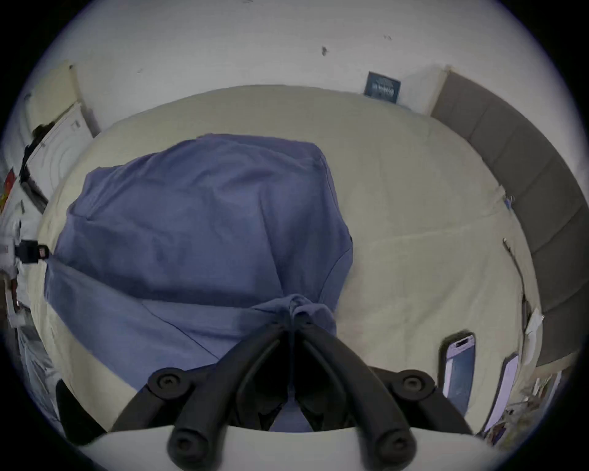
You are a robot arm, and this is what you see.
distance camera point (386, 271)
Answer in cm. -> 16.9 cm
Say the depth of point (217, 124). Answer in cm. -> 32.0 cm
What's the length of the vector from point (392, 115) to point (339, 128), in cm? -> 30.3 cm
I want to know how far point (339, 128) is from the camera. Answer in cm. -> 31.4 cm
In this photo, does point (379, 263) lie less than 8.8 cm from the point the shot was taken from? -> no
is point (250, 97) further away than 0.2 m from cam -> yes
